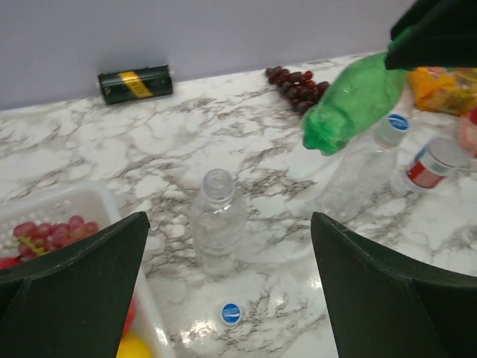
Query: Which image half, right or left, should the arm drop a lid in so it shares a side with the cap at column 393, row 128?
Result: Right.
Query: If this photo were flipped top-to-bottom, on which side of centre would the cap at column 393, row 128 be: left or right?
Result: Right.
